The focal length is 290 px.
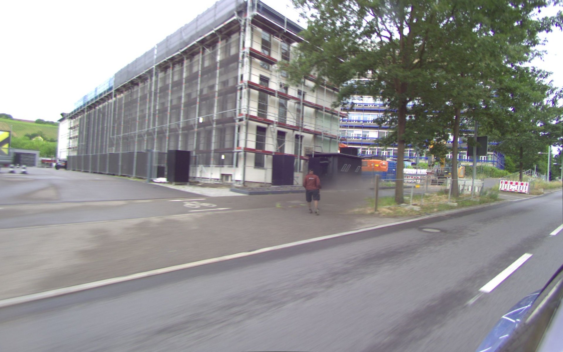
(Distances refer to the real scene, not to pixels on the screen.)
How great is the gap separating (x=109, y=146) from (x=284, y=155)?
30422mm

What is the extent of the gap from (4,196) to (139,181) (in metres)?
8.69

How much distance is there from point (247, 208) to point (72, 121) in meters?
67.3

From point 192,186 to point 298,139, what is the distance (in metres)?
11.0

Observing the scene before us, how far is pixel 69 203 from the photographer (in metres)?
9.06

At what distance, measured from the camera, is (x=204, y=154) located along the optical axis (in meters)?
22.9

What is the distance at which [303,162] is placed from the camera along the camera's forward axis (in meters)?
23.1

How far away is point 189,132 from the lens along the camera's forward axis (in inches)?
891

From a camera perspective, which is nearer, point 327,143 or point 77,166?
point 327,143

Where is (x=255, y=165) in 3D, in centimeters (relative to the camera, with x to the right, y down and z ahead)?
(-152, -48, 1980)

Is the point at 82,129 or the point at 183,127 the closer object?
the point at 183,127

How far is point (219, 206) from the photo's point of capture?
987cm

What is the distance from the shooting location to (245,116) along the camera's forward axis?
701 inches

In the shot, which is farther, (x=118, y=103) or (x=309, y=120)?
(x=118, y=103)

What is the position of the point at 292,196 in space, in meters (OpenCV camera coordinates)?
(0.68, 1.08, 13.51)

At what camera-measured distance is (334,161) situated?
21.9m

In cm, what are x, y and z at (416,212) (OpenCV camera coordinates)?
(506, 140, 1064)

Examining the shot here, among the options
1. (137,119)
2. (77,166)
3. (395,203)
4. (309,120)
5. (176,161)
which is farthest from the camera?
(77,166)

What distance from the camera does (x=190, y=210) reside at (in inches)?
345

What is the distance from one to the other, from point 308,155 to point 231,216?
1602 centimetres

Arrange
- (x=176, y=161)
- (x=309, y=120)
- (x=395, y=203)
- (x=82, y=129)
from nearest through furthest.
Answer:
(x=395, y=203)
(x=176, y=161)
(x=309, y=120)
(x=82, y=129)

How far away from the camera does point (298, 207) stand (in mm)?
10324

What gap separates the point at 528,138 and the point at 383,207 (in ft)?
80.9
